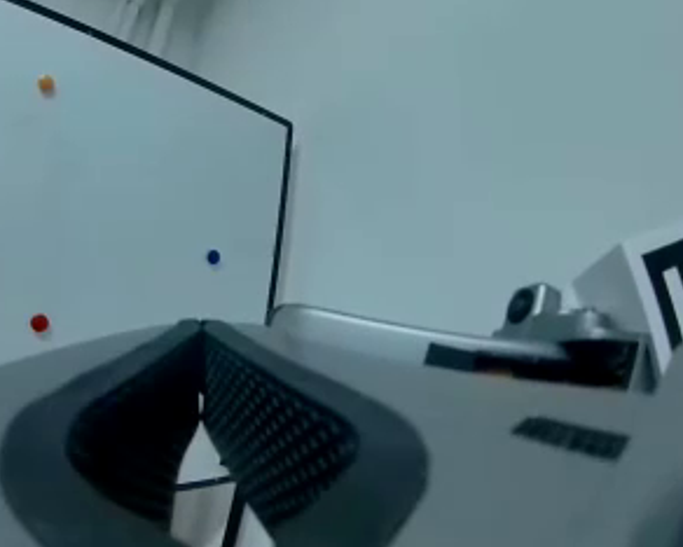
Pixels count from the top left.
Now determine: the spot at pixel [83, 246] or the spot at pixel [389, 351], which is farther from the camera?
The spot at pixel [83, 246].

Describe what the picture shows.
A gripper's dark, textured fingers are in the foreground, with a black-edged whiteboard holding a few colored dots on the left and a pale wall behind.

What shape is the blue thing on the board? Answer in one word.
Round

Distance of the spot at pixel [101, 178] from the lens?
49.8 centimetres.

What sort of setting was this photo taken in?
Indoors, near a plain wall

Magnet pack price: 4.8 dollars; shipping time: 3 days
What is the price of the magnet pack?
The magnet pack costs 4.8 dollars.

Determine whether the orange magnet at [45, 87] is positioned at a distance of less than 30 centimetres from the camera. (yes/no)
No.

